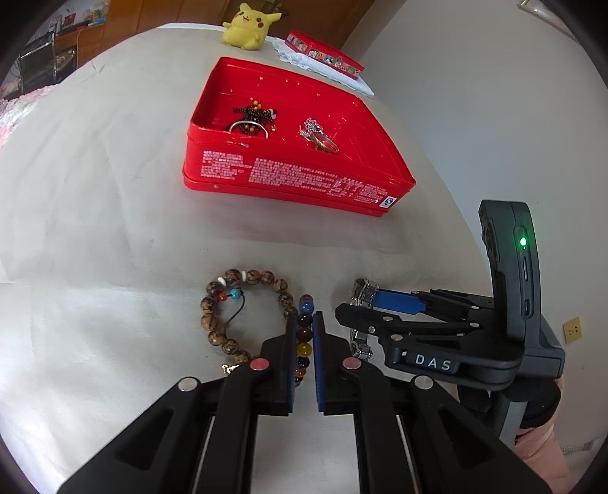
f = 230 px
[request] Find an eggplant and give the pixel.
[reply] I don't see an eggplant.
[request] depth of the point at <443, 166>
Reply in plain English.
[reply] Looking through the camera, the point at <443, 166> is about 1039 mm away.
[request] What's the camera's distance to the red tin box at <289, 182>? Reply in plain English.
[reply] The red tin box at <289, 182> appears at a camera distance of 211 mm.
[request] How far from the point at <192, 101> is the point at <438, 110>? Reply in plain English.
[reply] A string stretched from the point at <438, 110> to the point at <192, 101> would measure 1368 mm.
